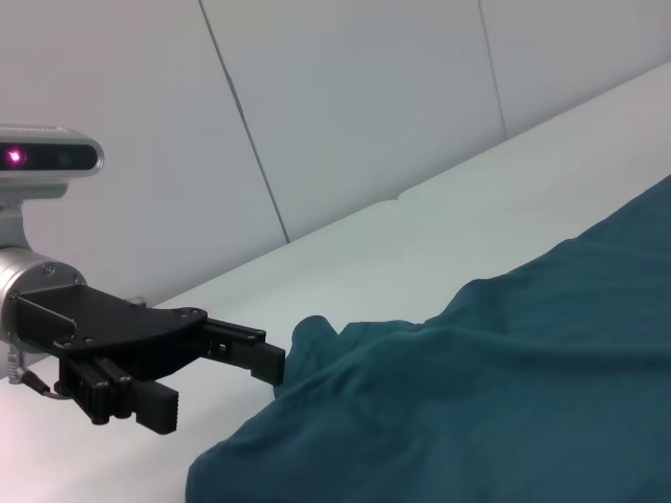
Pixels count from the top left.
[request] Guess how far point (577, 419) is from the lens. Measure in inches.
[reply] approximately 15.4 inches
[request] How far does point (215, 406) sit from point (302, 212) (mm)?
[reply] approximately 395 millimeters
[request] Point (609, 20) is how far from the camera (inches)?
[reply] approximately 39.7 inches
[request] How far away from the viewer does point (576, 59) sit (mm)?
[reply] approximately 1004 millimeters
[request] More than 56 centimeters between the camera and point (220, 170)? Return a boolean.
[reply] true
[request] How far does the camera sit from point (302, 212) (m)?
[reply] approximately 0.889 meters
